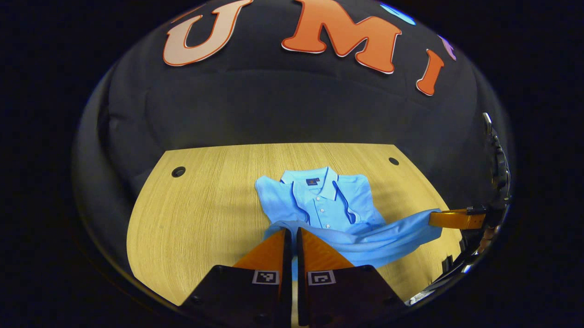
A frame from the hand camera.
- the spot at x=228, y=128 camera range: 0.470 m.
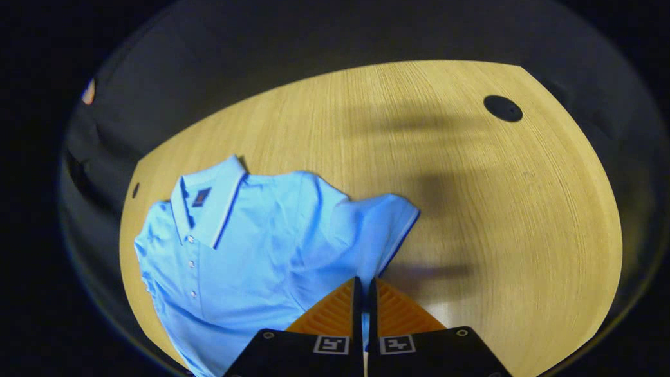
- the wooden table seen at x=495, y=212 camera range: 0.132 m.
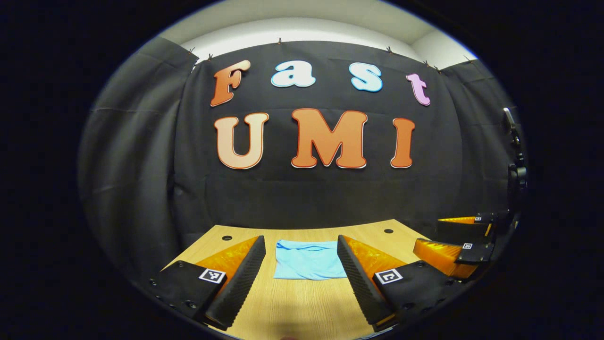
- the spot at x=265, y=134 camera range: 0.672 m.
